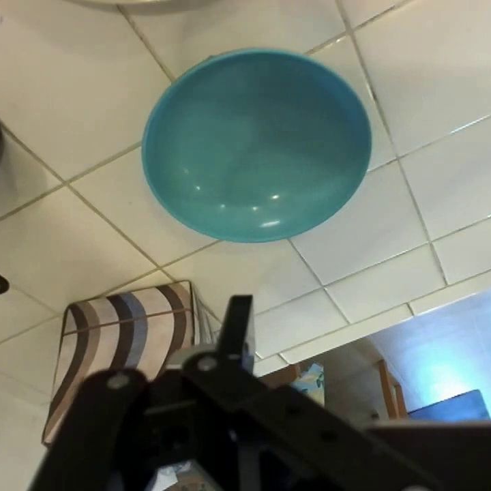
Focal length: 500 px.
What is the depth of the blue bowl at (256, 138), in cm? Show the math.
Physical size ≈ 14.1 cm
Edge pixels: (142, 145), (370, 145)
Apparent size = 370 − 142 = 228 px
Distance from the camera = focal length × physical size ÷ apparent size = 500 × 14.1 ÷ 228 = 30.9 cm
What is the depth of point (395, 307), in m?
0.537
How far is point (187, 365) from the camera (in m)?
0.114
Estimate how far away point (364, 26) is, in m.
0.311
